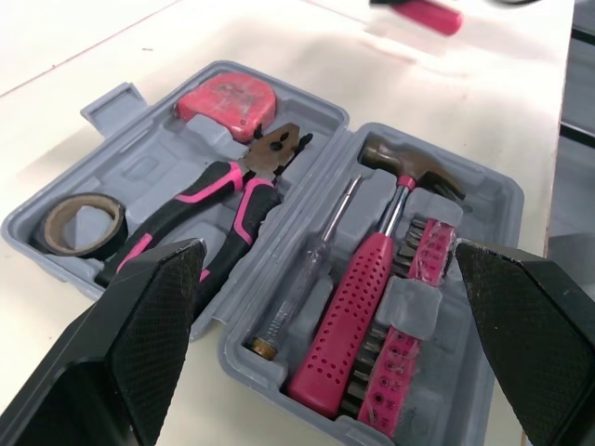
> distance camera the pink-handled hammer seen at (373, 279)
Answer in a sentence.
In camera coordinates, the pink-handled hammer seen at (373, 279) has a depth of 194 mm.
> Which is farther away in this picture, the pink tape measure seen at (226, 97) or the pink-and-black pliers seen at (231, 190)? Answer in a sentence.
As for the pink tape measure seen at (226, 97) and the pink-and-black pliers seen at (231, 190), the farther away is the pink tape measure.
> Not the pixel distance, the real one: how far is the tape roll seen at (83, 224) from the pink tape measure seen at (226, 97)? Answer in a sentence.
The distance of the tape roll seen at (83, 224) from the pink tape measure seen at (226, 97) is about 128 mm.
> camera distance: the thin tester screwdriver seen at (311, 268) less than the spot at (490, 178)?
yes
